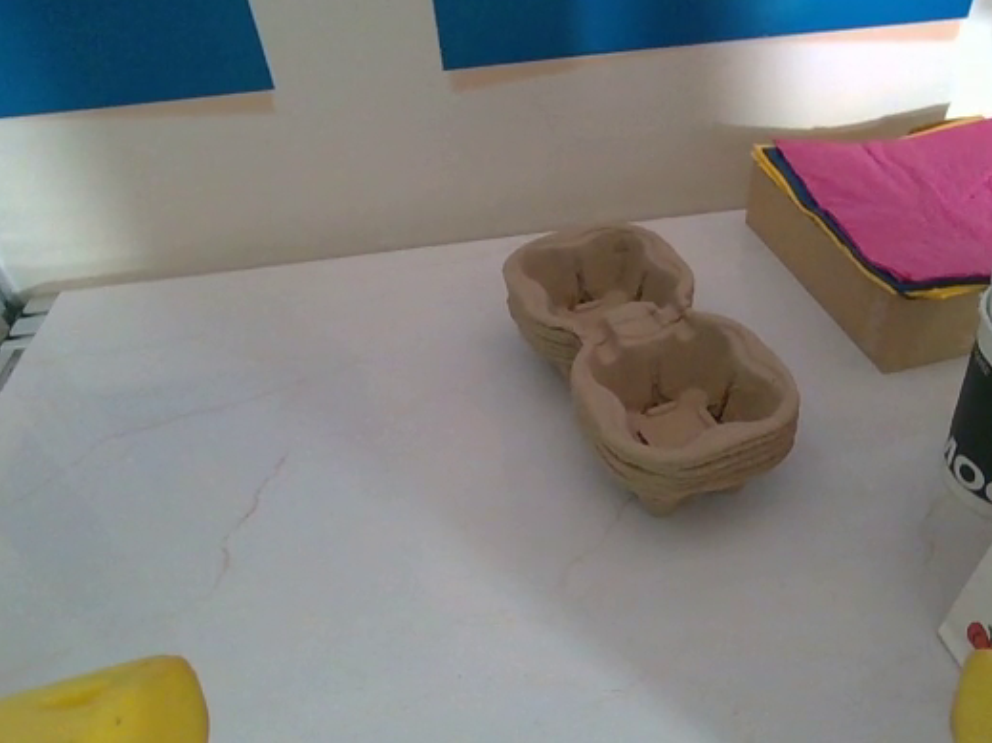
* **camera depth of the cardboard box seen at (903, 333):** 46.2 cm
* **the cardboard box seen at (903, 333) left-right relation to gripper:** right
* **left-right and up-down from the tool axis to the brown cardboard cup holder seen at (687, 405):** right: 6.6 cm and down: 10.9 cm
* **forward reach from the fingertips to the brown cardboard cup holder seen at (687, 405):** 31.8 cm
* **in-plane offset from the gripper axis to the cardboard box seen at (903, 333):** right: 20.6 cm and down: 8.4 cm
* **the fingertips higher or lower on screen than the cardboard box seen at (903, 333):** lower
